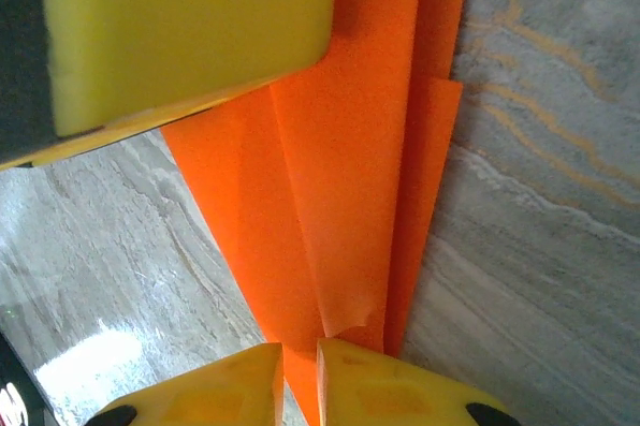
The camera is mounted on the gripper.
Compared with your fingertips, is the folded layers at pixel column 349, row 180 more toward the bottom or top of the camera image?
Top.
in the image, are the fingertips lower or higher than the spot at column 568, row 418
Higher.
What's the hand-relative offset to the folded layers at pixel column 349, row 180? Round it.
Right: 0.01m / up: 0.04m / forward: 0.00m.
